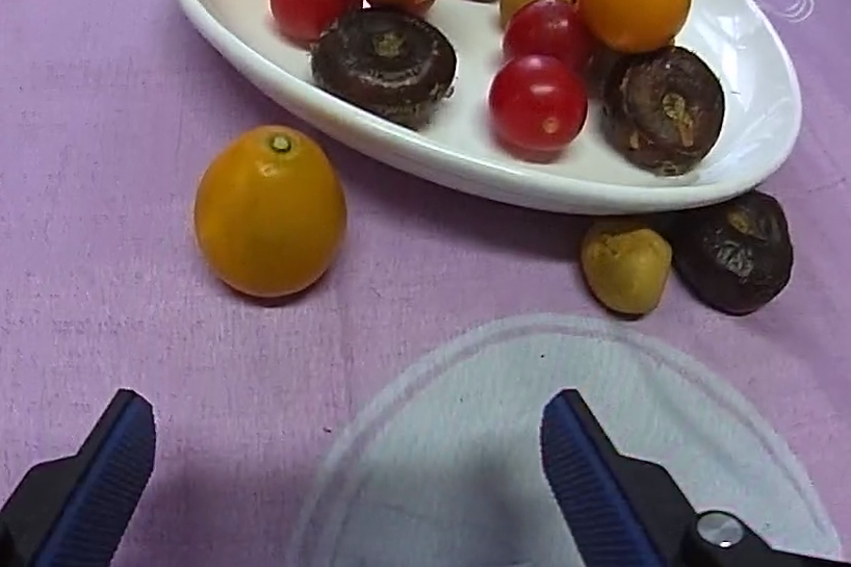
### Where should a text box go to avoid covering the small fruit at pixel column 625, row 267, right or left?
left

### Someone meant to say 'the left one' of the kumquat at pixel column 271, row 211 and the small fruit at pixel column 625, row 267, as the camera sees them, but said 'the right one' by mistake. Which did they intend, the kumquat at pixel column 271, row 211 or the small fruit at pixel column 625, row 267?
the kumquat

